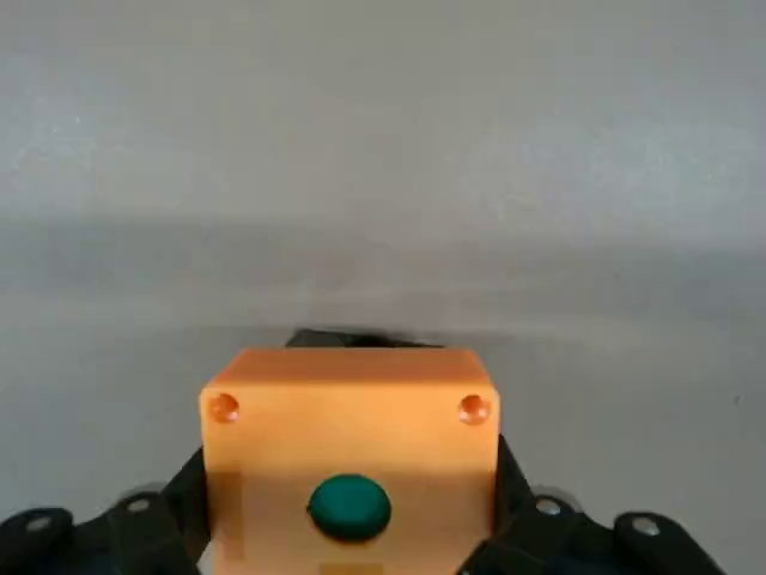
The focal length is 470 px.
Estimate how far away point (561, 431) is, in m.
0.206
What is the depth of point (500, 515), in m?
0.111
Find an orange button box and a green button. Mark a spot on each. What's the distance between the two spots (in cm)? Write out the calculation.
Orange button box: at (348, 431), depth ≈ 11.6 cm
Green button: at (348, 503), depth ≈ 12.0 cm
Offset in the image plane ≈ 2.0 cm
Depth offset = 12.0 − 11.6 = 0.4 cm
Straight-line distance = √(offset in the image plane² + depth offset²) = √(2.0² + 0.4²) = 2.0 cm
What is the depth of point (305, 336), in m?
0.196
